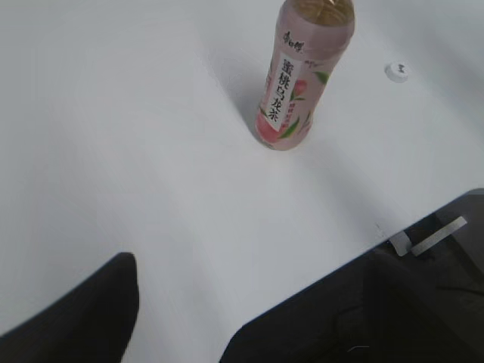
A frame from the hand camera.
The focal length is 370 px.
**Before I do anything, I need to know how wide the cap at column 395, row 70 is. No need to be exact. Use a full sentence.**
The real-world width of the cap at column 395, row 70 is close to 3 cm.

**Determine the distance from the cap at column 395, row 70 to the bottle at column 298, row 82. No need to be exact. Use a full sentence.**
In the real scene, the cap at column 395, row 70 and the bottle at column 298, row 82 are separated by 22 cm, point to point.

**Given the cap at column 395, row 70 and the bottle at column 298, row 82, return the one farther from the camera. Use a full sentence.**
Of the cap at column 395, row 70 and the bottle at column 298, row 82, the one sitting further away is the cap.

